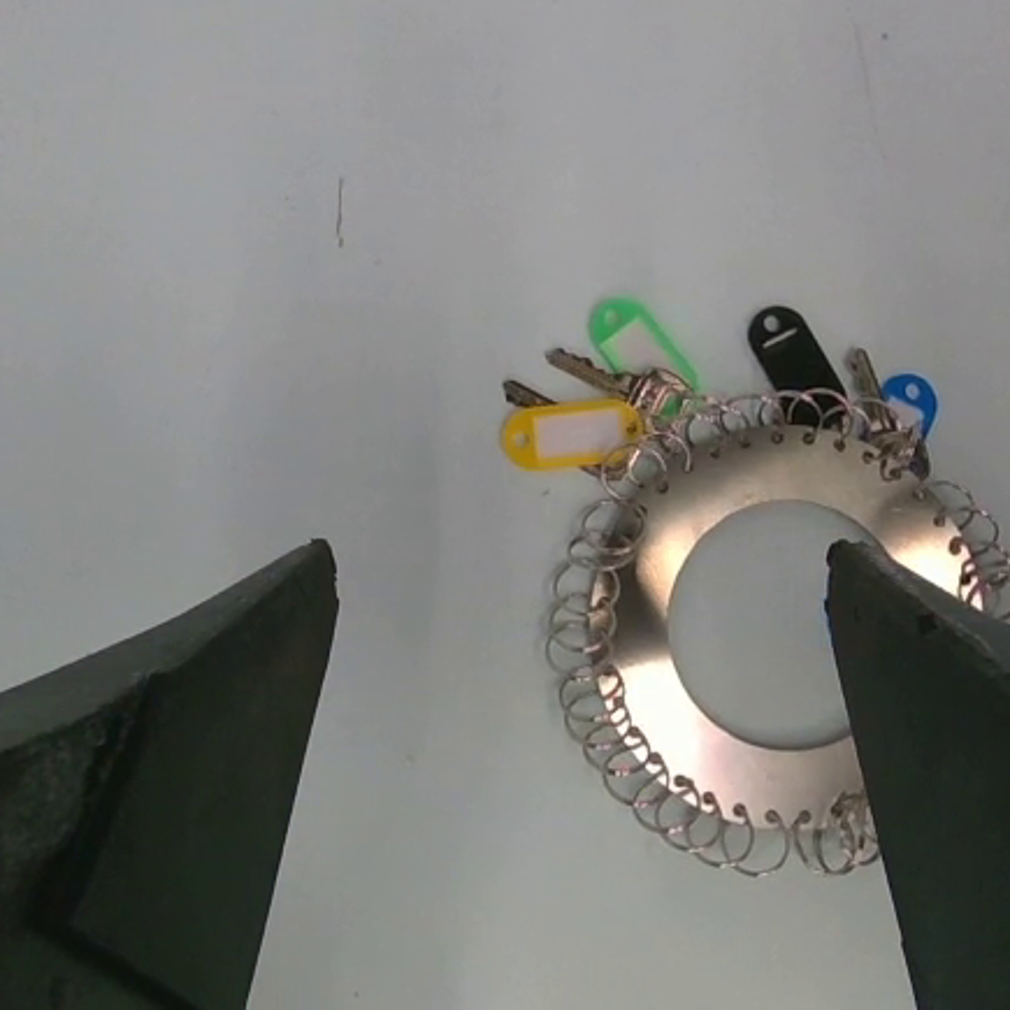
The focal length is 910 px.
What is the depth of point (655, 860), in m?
0.306
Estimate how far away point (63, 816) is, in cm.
7.4
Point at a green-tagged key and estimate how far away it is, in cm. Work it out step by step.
Pixel: (630, 337)
Endpoints: (618, 370), (665, 332)
Size in pixels = √((665 − 618)² + (370 − 332)²) = 60 px
Physical size ≈ 2.3 cm
Depth = focal length × physical size / size in pixels = 910 × 2.3 / 60 = 34.9 cm
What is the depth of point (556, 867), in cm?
30.2
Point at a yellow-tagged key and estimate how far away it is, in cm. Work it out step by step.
Pixel: (567, 435)
Endpoints: (502, 443), (643, 425)
Size in pixels = √((643 − 502)² + (443 − 425)²) = 142 px
Physical size ≈ 5.0 cm
Depth = focal length × physical size / size in pixels = 910 × 5.0 / 142 = 32.0 cm
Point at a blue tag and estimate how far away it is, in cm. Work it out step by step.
Pixel: (909, 393)
Endpoints: (892, 378), (934, 421)
Size in pixels = √((934 − 892)² + (421 − 378)²) = 60 px
Physical size ≈ 2.3 cm
Depth = focal length × physical size / size in pixels = 910 × 2.3 / 60 = 34.9 cm
